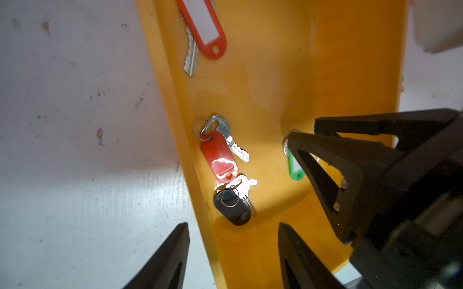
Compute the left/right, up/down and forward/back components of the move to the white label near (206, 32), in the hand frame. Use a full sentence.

In the tool frame, the white label near (206, 32) is offset from the fingertips by 1.9 cm to the left, 10.2 cm up and 7.9 cm forward.

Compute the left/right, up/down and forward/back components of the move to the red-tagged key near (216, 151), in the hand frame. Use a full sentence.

In the tool frame, the red-tagged key near (216, 151) is offset from the fingertips by 1.3 cm to the left, 2.0 cm up and 5.7 cm forward.

